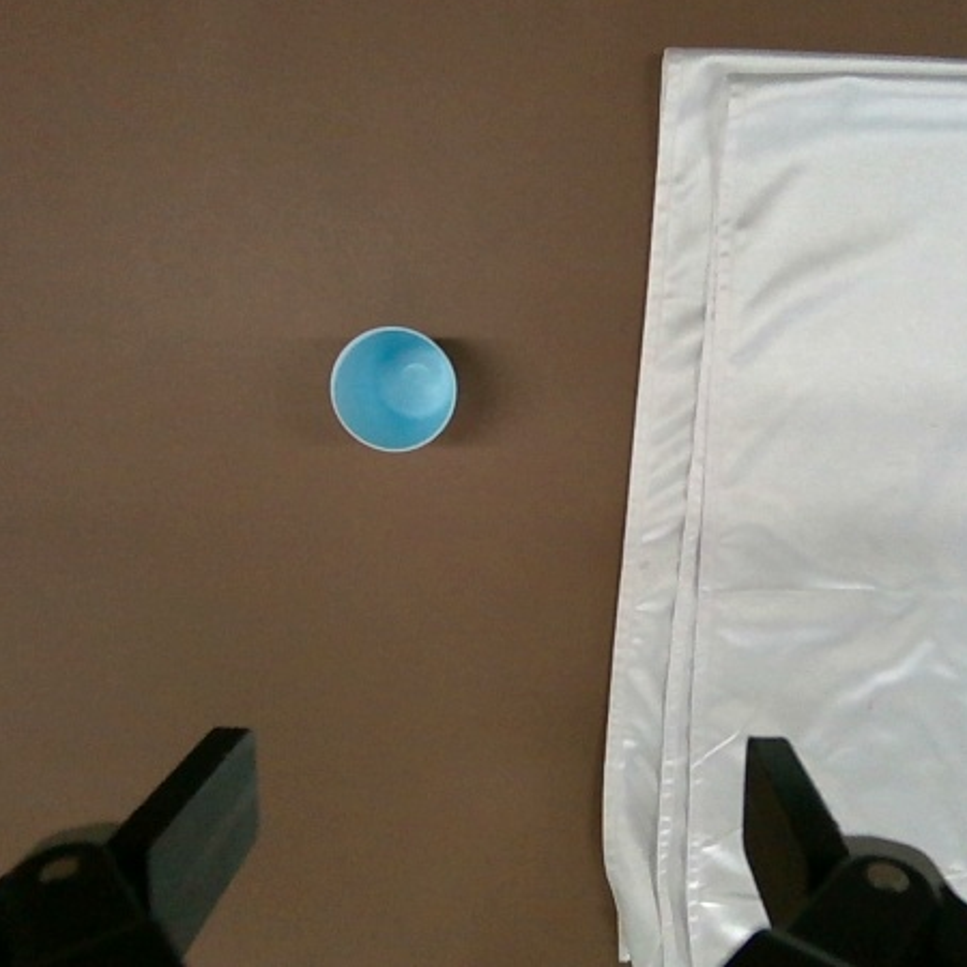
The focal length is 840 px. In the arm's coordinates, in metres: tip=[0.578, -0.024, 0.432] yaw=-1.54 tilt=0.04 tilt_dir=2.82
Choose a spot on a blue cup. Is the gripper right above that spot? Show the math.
Blue cup: pixel (392, 387)
Spot straight below the gripper: (548, 472)
Offset right in the image ≈ -0.108 m
Offset up in the image ≈ 0.063 m
Image right, in the arm's axes = (cos(yaw), sin(yaw)) = (cos(-1.54), sin(-1.54)) = (0.031, -1.000)
Image up, in the arm's axes = (-sin(yaw), cos(yaw)) = (1.000, 0.031)
Move = offset right × image right + offset up × image up = -0.108 × (0.031, -1.000) + 0.063 × (1.000, 0.031) = (0.060, 0.110) m
New position = tip + move = (0.578, -0.024) + (0.060, 0.110) = (0.638, 0.086) m
Distance to move = √(0.060² + 0.110²) = 0.125 m
Lined up (within 0.02 m)? 0.125 ≥ 0.02, so no
